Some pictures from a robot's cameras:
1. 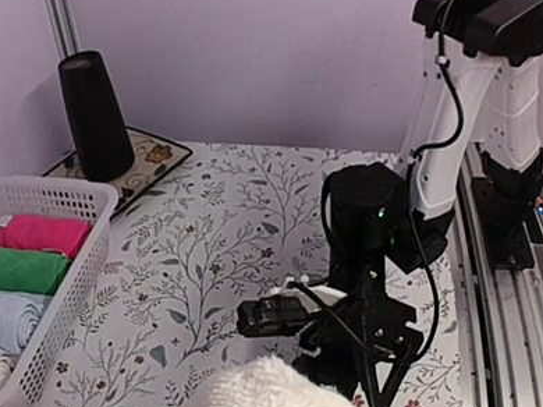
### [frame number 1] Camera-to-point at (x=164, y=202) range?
Estimated at 74.9 cm.

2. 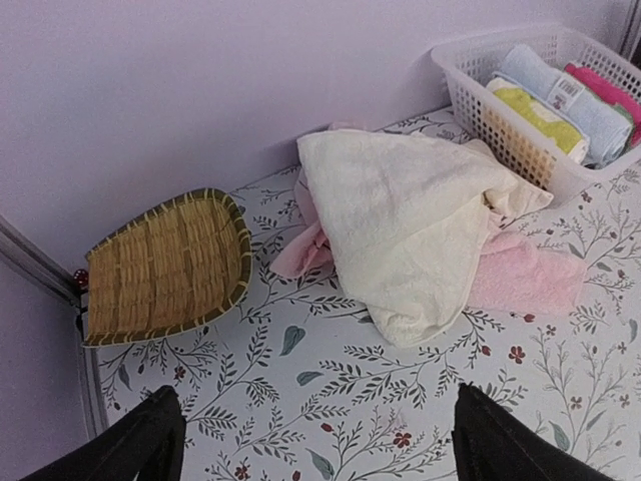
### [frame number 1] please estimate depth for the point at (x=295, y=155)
It's roughly 83.3 cm from the lens.

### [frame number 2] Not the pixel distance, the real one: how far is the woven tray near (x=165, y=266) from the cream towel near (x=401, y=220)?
About 26.0 cm, straight-line.

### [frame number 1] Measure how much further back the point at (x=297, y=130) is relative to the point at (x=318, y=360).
Roughly 46.5 cm.

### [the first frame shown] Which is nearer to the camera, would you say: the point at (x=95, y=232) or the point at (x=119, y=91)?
Pretty sure it's the point at (x=95, y=232).

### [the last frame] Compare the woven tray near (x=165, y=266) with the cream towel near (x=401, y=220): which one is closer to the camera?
The cream towel is closest.

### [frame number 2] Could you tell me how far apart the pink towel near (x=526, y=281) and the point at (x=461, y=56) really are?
~29.0 cm

